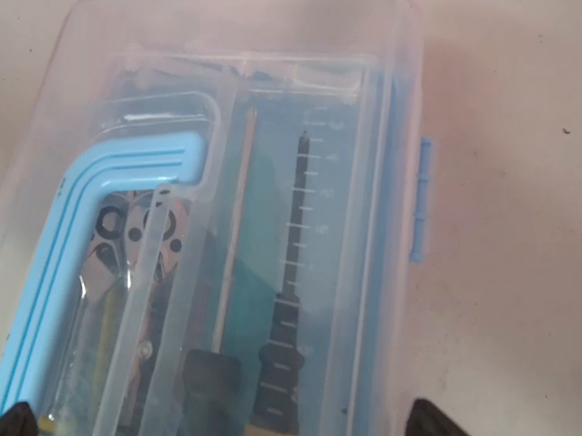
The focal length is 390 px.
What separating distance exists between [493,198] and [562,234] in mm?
34

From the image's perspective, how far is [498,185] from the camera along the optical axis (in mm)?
244

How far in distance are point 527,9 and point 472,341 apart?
7.68 inches

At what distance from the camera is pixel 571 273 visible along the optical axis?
23.0 centimetres

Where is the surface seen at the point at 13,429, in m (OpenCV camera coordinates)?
(-0.060, 0.043, 0.077)

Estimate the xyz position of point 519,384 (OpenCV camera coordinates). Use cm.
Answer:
(10.6, 7.4, 21.7)

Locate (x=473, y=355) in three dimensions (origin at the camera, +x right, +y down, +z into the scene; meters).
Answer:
(0.088, 0.064, 0.222)

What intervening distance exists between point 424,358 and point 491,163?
0.11 m

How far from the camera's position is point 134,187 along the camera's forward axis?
14.9 cm

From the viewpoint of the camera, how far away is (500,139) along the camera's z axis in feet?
0.82

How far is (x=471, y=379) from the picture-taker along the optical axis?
21.9cm

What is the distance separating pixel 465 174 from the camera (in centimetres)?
24.7

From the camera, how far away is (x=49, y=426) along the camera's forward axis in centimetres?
14.1

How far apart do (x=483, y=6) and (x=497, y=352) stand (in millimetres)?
199

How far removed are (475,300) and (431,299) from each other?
2.1cm

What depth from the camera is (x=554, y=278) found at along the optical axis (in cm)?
23.0

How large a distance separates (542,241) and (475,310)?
4.9 centimetres

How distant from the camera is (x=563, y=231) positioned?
0.24 metres
